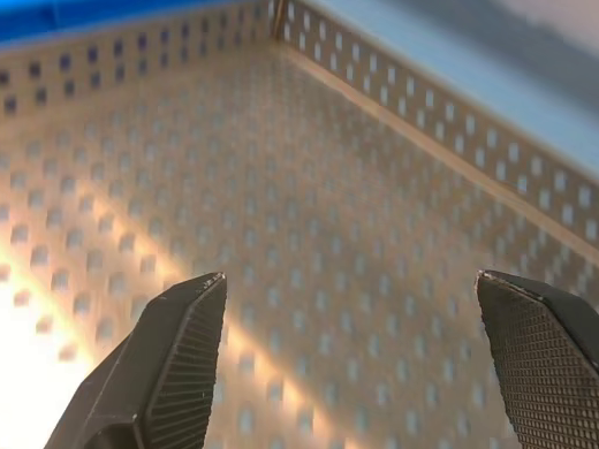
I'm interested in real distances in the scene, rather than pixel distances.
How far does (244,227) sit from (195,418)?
7.39 inches

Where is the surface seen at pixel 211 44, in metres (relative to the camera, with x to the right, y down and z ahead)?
(-0.068, -0.139, 0.351)

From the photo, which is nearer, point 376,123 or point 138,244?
point 138,244

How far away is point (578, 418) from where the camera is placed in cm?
6.5

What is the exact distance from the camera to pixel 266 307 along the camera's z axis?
0.735ft

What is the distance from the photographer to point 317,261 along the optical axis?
0.25 m

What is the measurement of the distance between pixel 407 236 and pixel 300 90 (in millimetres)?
158

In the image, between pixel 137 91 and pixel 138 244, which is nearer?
pixel 138 244

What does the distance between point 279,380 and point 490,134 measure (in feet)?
0.78

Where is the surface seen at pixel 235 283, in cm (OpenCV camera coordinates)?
(-3.2, 3.0, 23.0)

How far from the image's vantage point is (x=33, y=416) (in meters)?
0.16

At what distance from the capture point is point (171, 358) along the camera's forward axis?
6.7 centimetres

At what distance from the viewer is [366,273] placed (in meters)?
0.26

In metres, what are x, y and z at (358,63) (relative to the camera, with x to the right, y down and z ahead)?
(0.048, -0.129, 0.367)

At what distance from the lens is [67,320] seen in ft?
0.63

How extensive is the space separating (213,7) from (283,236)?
194mm

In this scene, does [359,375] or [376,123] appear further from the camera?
[376,123]

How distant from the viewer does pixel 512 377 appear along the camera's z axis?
3.32 inches

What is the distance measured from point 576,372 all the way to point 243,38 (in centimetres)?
36.4

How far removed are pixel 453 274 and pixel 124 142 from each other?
216 mm

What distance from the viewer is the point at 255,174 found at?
0.29 meters

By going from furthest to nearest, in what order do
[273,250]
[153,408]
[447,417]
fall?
[273,250]
[447,417]
[153,408]

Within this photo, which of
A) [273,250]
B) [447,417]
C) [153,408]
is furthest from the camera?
[273,250]
